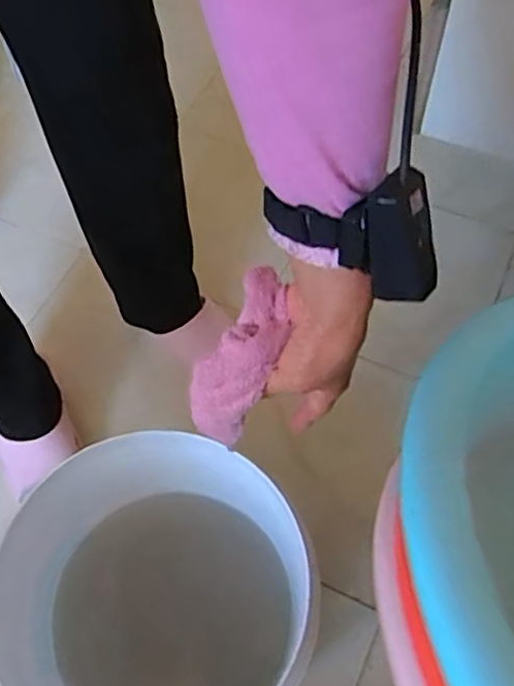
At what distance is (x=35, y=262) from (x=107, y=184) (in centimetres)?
39.7

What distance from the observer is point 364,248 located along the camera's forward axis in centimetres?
35.6

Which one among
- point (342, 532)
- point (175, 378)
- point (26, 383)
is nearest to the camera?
point (26, 383)

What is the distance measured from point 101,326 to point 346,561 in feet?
1.66

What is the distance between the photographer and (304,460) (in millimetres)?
813

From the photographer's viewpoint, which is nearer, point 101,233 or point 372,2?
point 372,2

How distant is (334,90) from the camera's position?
31.4cm

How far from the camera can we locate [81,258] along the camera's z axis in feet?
3.40

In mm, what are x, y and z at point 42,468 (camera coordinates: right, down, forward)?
(-262, 154, 793)

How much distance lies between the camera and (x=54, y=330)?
102.4 centimetres

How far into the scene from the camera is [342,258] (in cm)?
37.4

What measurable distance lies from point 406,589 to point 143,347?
2.682ft

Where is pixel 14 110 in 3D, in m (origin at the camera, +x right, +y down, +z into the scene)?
(-0.381, -0.365, 1.028)

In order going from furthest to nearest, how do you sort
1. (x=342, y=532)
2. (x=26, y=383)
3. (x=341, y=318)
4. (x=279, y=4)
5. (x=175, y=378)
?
(x=175, y=378), (x=342, y=532), (x=26, y=383), (x=341, y=318), (x=279, y=4)

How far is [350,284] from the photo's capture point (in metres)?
0.41

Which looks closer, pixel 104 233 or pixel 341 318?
pixel 341 318

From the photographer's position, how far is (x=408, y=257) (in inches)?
13.82

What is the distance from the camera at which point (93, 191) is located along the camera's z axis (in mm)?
699

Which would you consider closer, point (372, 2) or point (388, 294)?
point (372, 2)

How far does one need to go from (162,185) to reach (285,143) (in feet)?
1.34

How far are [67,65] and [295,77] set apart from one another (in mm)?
346

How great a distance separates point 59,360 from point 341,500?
0.49 m

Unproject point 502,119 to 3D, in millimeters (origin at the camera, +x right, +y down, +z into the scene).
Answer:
(227, -207, 617)
